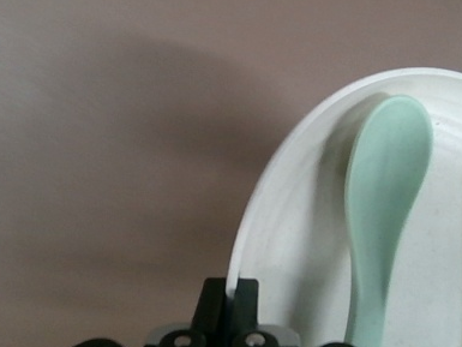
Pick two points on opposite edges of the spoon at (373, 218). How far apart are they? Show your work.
True size ~ 9.8 cm
Edge pixels: (346, 325), (405, 96)
Apparent size = sqrt((405 - 346)**2 + (325 - 96)**2) = 236 px
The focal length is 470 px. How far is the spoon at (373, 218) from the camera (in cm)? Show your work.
Depth = focal length * true size / apparent size = 470 * 9.8 / 236 = 19.5 cm
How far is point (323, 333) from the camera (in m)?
0.19
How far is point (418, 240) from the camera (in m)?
0.21
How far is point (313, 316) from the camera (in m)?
0.19
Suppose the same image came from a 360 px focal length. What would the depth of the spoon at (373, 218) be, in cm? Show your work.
Depth = focal length * true size / apparent size = 360 * 9.8 / 236 = 14.9 cm
